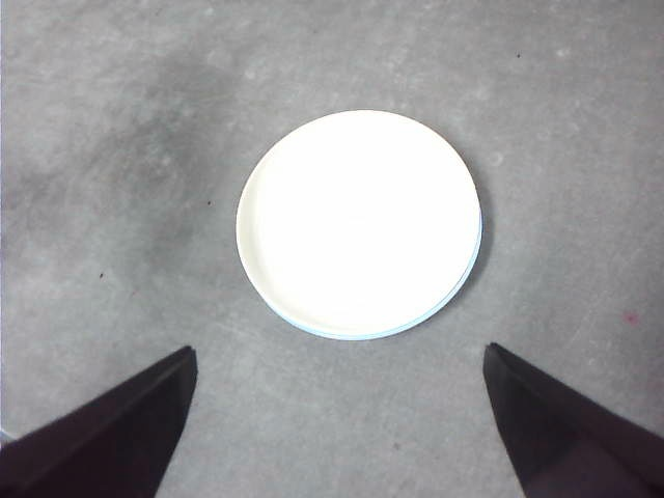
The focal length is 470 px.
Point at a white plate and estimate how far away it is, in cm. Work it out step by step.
Pixel: (358, 227)
Endpoints: (247, 273), (470, 177)
Apparent span = √((470 - 247)² + (273 - 177)²) = 243 px
True span ≈ 20.2 cm
Depth = focal length · true span / apparent span = 470 · 20.2 / 243 = 39.1 cm
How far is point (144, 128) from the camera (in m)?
0.522
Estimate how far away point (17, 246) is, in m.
0.485
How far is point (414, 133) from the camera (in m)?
0.422
